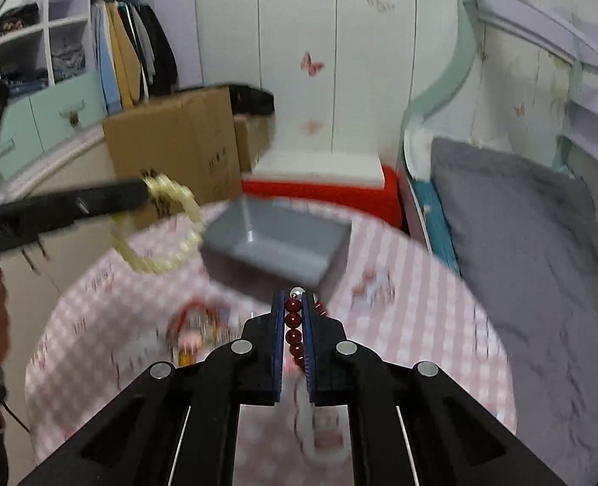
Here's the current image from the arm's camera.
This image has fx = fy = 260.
shallower of the pink checked tablecloth located at [419, 329] and the grey box located at [279, 248] = pink checked tablecloth
the spot at pixel [466, 72] vs the spot at pixel [483, 261] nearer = spot at pixel [483, 261]
the spot at pixel [280, 215] z-depth (mm) = 311
depth at the spot at pixel [184, 313] (mm) = 265
the spot at pixel [433, 82] camera depth (mm) = 1021
sensor-to-spot at pixel [128, 321] distance (mm) = 249
